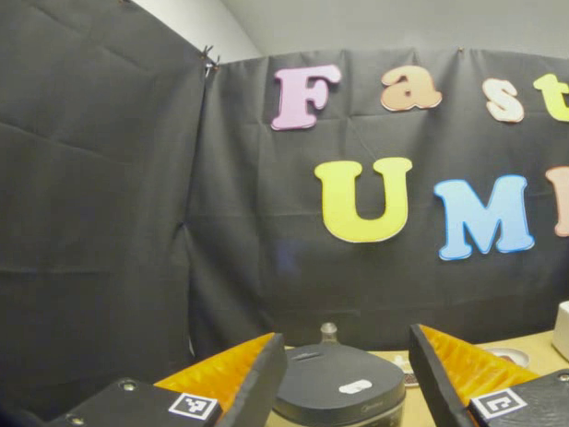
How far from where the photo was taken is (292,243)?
106.5cm

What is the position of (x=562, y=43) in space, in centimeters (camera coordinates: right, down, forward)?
(261.4, -187.7, 139.9)

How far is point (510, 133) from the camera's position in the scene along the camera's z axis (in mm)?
856

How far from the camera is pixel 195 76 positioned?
1.291 meters

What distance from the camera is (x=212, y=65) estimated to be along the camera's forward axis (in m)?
1.371

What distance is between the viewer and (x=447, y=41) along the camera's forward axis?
209.1 cm

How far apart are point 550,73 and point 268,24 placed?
257.1cm

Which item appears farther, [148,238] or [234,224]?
[234,224]

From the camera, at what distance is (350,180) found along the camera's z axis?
102.9cm

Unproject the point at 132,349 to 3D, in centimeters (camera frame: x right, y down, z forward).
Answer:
(-55.2, 53.1, 82.2)

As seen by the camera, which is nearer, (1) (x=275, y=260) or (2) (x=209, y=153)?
(1) (x=275, y=260)

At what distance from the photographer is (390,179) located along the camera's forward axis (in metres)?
0.983

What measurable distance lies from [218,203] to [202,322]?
0.563 m

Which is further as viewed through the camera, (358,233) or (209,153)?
(209,153)

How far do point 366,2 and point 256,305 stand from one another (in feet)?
8.812

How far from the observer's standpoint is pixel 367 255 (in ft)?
3.215

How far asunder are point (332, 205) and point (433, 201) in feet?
1.195
